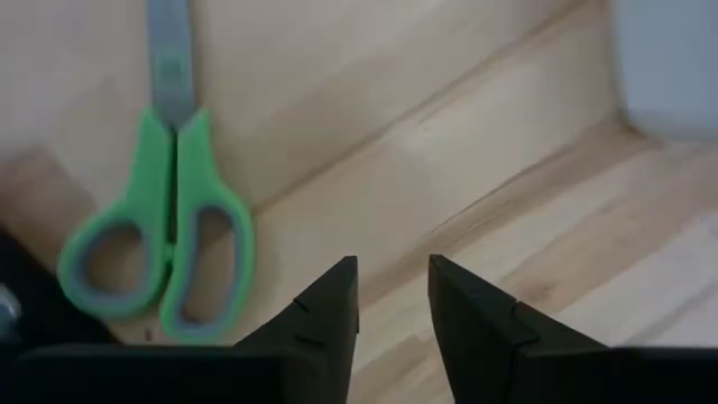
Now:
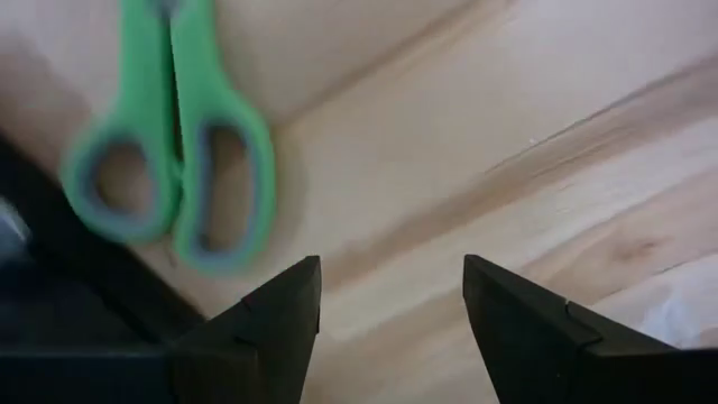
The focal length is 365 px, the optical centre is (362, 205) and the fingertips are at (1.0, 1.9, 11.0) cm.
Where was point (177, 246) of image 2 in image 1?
[161, 318]
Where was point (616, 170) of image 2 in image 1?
[512, 232]
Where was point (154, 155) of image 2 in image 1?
[150, 233]
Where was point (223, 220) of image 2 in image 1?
[204, 292]
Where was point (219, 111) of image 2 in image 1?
[210, 197]
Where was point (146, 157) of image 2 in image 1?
[142, 235]
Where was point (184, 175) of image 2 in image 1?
[176, 251]
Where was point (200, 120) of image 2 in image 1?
[194, 205]
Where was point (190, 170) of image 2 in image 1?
[182, 246]
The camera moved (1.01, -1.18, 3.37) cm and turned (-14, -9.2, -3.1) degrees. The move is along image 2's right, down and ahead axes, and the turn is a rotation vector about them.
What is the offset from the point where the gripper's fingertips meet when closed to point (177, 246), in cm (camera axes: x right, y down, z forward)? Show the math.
In image 1: (161, 318)
Lens distortion: small
Corrected for the turn = (161, 318) rotated by (14, 9.2, 3.1) degrees = (235, 213)
Disparity in x = 235 - 177 = 58 px
Pixels from centre = 235 - 362 = -127 px
Depth = (focal length * move right - pixels from centre * move ahead) / disparity = (365 * 1.01 - (-127) * 3.37) / 58 = (368.65 - (-427.99)) / 58 = 796.64 / 58 = 13.7 cm
Right of the camera = (x - centre x) * depth / focal length = (177 - 362) * 13.7 / 365 = -6.9 cm
Down from the camera = (y - centre y) * depth / focal length = (246 - 205) * 13.7 / 365 = 1.5 cm
Offset = (right, down, depth) - fingertips = (-6.9, 1.5, 13.7) - (1.0, 1.9, 11.0) = (-7.9, -0.4, 2.7) cm
Between the fingers? no
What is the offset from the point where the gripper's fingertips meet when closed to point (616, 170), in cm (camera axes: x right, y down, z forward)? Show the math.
In image 1: (512, 232)
Lens distortion: small, but the point shifts too little to triangulate reliably
Depth ~ 13.5 cm
Right of the camera = (x - centre x) * depth / focal length = (616 - 362) * 13.5 / 365 = 9.4 cm
Down from the camera = (y - centre y) * depth / focal length = (170 - 205) * 13.5 / 365 = -1.3 cm
Offset = (right, down, depth) - fingertips = (9.4, -1.3, 13.5) - (1.0, 1.9, 11.0) = (8.4, -3.2, 2.5) cm
Between the fingers? no
